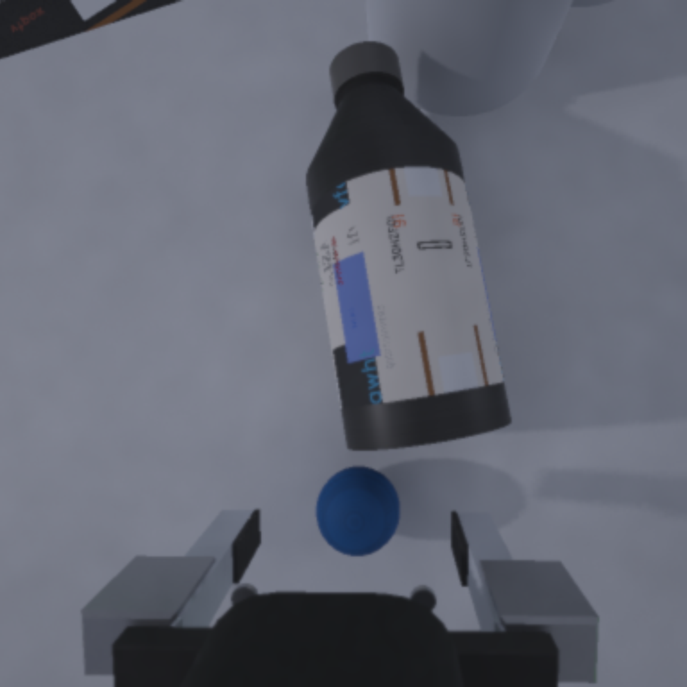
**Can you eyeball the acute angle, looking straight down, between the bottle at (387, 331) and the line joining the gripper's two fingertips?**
80°

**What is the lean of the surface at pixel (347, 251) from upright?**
56°

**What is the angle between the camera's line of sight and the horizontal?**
81°

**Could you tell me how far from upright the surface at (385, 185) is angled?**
88°

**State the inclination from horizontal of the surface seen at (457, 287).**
33°

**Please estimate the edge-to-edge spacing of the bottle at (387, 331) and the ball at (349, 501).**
0.01 m

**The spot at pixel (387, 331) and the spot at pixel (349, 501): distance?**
0.07 m

